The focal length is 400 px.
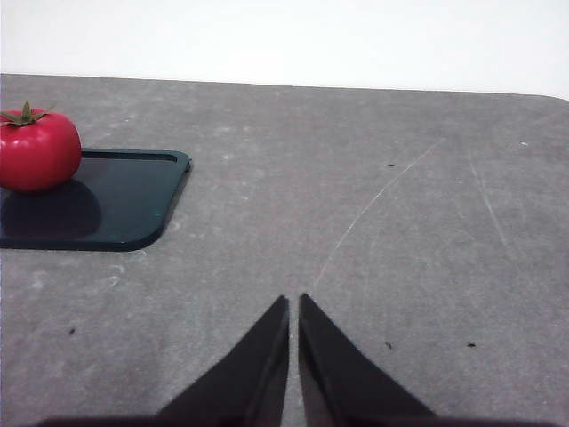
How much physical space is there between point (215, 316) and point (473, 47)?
626 mm

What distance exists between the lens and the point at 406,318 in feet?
0.884

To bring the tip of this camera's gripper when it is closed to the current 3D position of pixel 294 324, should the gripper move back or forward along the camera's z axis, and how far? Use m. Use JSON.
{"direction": "forward", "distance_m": 0.136}

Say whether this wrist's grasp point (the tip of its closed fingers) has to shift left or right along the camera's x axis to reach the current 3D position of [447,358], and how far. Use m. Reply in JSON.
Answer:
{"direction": "right", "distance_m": 0.094}

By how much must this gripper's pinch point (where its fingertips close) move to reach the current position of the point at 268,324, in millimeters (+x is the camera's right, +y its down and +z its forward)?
(-7, -1, -22)

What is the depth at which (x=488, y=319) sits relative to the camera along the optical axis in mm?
272

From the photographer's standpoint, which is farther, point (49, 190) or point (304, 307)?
point (49, 190)

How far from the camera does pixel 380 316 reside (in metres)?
0.270

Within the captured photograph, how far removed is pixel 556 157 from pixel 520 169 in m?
0.075

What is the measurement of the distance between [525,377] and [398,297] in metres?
0.087

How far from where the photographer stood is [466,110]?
2.050 ft

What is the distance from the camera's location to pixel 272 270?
0.302 m

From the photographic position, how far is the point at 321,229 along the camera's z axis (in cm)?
34.8

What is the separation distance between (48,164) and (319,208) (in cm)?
23.7

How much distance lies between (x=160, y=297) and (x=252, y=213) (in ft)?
0.389

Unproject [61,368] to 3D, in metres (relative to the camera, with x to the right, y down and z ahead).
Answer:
(-0.129, 0.088, 0.226)

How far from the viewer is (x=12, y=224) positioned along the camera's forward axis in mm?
326

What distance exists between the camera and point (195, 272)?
0.972ft

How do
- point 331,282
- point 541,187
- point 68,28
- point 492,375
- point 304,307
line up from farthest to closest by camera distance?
point 68,28
point 541,187
point 331,282
point 492,375
point 304,307

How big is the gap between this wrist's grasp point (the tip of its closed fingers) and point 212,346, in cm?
14.0

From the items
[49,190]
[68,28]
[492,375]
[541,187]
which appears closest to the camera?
[492,375]

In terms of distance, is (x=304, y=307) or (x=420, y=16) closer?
(x=304, y=307)

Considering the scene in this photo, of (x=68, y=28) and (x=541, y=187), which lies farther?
(x=68, y=28)

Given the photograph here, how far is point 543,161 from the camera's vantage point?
486 mm

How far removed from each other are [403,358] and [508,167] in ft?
1.055

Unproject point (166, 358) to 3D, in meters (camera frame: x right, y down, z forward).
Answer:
(-0.073, 0.085, 0.235)

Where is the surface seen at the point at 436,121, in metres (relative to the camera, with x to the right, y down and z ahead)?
(0.209, -0.131, 0.581)
